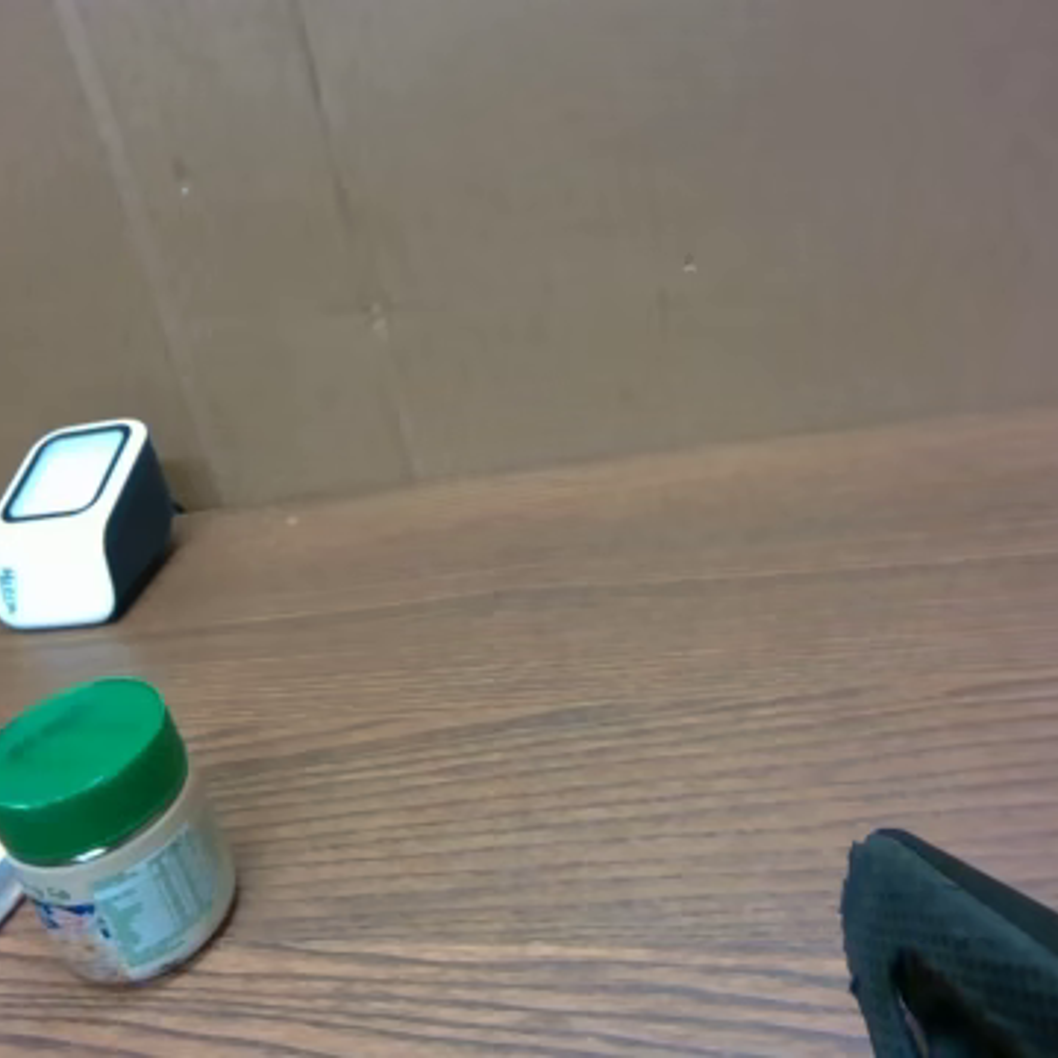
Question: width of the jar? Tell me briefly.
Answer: Roughly 6.2 cm.

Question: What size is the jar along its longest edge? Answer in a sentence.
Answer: That's around 9.9 cm.

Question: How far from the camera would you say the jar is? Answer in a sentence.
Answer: I'd estimate 29.1 cm.

